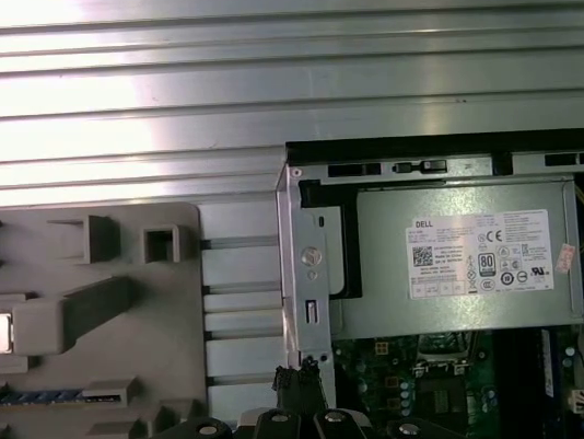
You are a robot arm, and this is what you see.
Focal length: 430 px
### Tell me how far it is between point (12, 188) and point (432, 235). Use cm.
35.2 centimeters

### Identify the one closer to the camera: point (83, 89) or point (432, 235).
Point (432, 235)

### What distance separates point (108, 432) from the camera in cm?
34.3 centimeters

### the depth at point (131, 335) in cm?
36.7 centimeters

